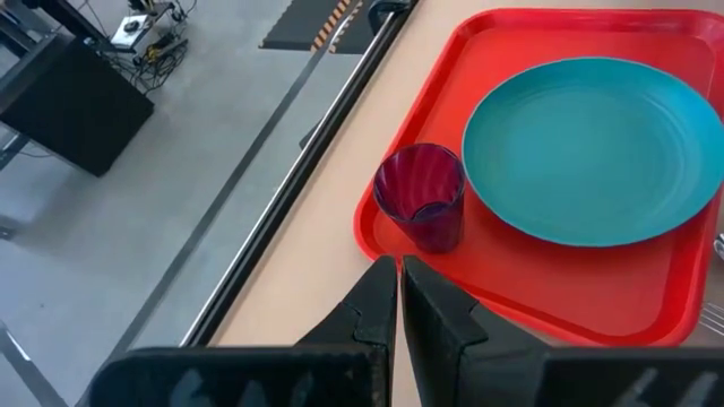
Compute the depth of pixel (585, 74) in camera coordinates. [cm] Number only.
44.0
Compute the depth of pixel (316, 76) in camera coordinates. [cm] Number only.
206.6
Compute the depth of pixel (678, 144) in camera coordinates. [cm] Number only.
37.1
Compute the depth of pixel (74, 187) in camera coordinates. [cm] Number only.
237.0
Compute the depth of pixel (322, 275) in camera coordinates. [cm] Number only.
47.3
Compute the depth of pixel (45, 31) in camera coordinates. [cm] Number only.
268.2
